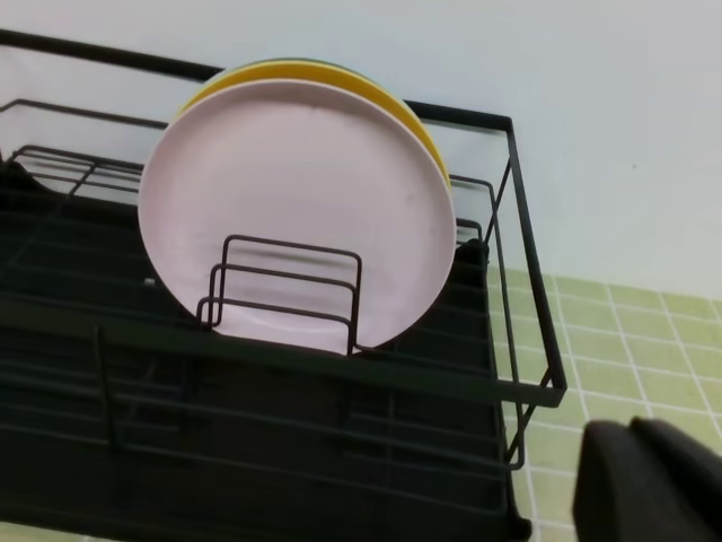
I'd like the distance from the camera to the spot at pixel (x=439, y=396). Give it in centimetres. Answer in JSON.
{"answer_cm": 44.1}
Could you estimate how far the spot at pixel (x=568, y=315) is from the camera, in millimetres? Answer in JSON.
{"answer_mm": 567}
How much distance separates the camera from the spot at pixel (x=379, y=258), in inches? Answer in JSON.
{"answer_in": 17.0}
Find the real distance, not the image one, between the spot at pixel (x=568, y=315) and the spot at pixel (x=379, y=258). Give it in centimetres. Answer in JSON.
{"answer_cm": 21.5}
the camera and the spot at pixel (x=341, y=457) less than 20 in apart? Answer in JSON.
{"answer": true}
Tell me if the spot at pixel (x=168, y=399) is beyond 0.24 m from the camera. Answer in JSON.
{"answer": true}
